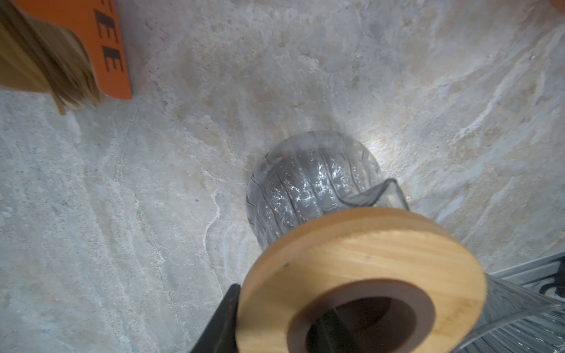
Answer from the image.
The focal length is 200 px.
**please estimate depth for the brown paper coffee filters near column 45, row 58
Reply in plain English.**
The distance between the lens and the brown paper coffee filters near column 45, row 58 is 0.086 m.

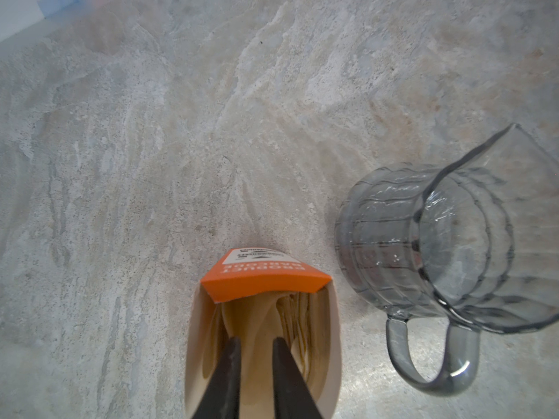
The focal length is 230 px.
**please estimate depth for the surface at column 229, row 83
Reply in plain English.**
The distance between the lens and the surface at column 229, row 83 is 0.223 m.

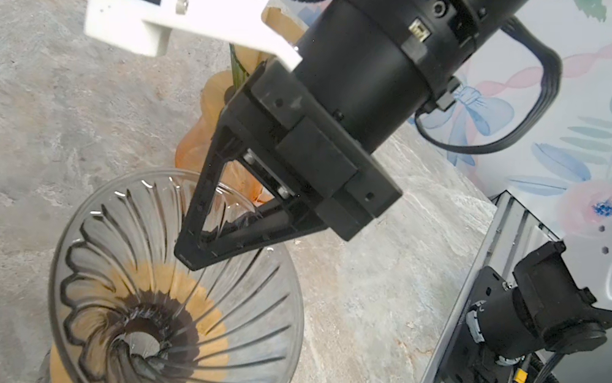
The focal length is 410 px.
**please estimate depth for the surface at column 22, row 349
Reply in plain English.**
The distance between the lens and the surface at column 22, row 349 is 0.275 m.

